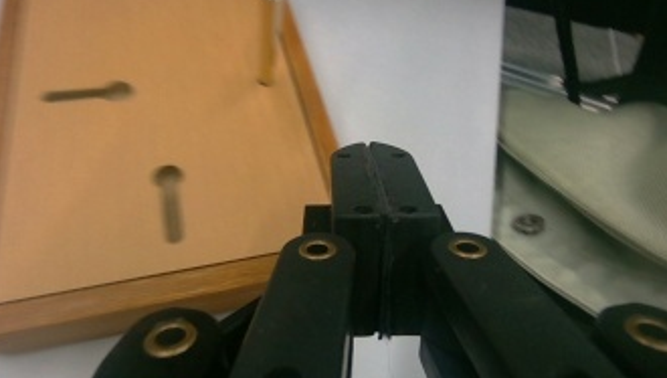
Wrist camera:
[INFO] camera depth of the spot at (x=69, y=142): 15 centimeters
[INFO] the spot at (x=69, y=142) / the spot at (x=316, y=174) distance: 9 centimeters
[INFO] line length the spot at (x=49, y=122) to the spot at (x=219, y=33): 8 centimeters
[INFO] closest to lens, the spot at (x=627, y=251) or the spot at (x=197, y=45): the spot at (x=197, y=45)
[INFO] camera depth of the spot at (x=49, y=122): 16 centimeters
[INFO] farther from viewpoint the spot at (x=219, y=33) vs the spot at (x=316, y=174): the spot at (x=219, y=33)
[INFO] distance from camera to the spot at (x=247, y=180): 15 centimeters
